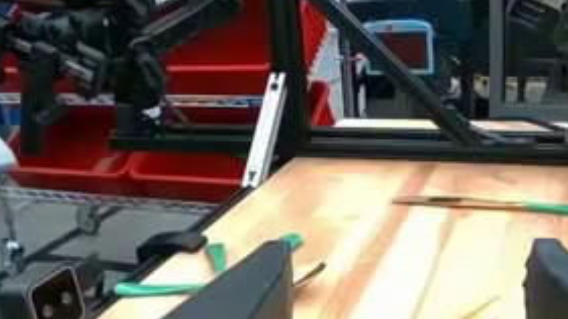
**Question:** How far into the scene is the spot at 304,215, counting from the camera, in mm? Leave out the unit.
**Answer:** 657

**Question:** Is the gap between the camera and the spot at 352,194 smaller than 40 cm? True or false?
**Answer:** False

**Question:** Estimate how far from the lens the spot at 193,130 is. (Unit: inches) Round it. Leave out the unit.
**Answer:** 39

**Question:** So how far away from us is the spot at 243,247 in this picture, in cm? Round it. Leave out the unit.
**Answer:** 60

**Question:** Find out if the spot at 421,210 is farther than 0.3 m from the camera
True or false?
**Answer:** True

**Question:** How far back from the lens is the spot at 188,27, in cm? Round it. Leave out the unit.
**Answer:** 83

